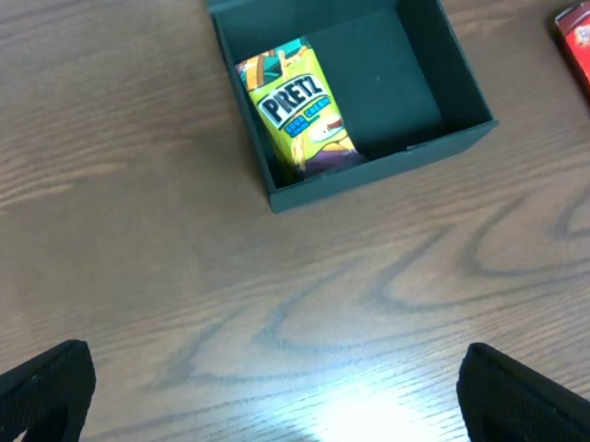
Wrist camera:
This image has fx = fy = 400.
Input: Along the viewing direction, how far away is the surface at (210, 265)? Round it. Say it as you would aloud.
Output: thirty-nine centimetres
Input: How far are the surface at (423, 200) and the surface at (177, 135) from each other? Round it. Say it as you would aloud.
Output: twenty-six centimetres
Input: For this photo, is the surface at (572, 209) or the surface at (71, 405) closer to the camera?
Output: the surface at (71, 405)
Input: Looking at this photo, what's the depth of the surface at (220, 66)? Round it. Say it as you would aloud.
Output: forty-three centimetres
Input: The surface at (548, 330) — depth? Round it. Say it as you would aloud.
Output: thirty-nine centimetres
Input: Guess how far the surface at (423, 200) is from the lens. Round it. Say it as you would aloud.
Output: forty-one centimetres
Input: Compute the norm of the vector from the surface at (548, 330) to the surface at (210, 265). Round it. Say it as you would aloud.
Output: thirty-three centimetres
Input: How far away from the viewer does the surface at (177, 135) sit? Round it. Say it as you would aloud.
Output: forty-two centimetres
